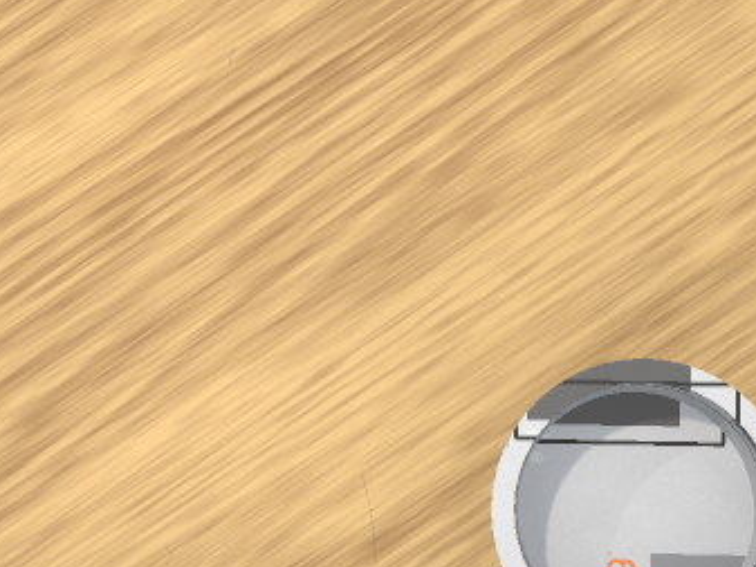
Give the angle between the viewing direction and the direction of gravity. about 9 degrees
